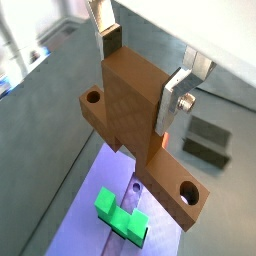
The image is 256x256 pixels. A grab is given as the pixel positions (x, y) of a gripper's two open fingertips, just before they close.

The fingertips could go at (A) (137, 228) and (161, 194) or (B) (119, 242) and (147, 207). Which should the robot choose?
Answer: B

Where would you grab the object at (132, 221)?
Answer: [[116, 241], [140, 202]]

